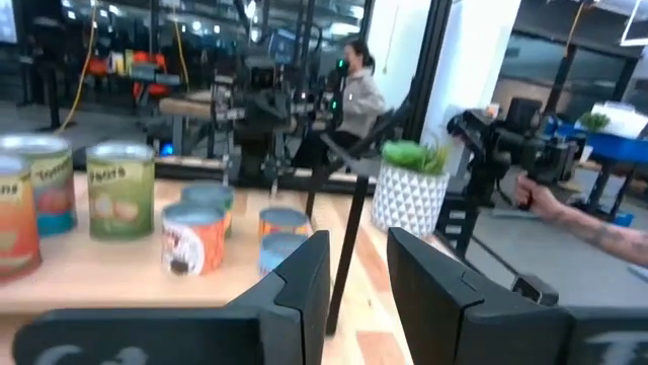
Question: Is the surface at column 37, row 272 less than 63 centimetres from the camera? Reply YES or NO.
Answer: YES.

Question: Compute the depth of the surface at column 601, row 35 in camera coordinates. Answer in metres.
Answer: The distance from the camera to the surface at column 601, row 35 is 4.014 metres.

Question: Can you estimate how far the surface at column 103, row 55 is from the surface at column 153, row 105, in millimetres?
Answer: A string stretched from the surface at column 153, row 105 to the surface at column 103, row 55 would measure 648 millimetres.

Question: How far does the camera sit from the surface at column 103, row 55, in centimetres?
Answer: In this image, the depth of the surface at column 103, row 55 is roughly 331.3 centimetres.

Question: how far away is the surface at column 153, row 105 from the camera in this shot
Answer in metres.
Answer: In camera coordinates, the surface at column 153, row 105 has a depth of 3.557 metres.

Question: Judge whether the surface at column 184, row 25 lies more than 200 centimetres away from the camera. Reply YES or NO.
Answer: YES.

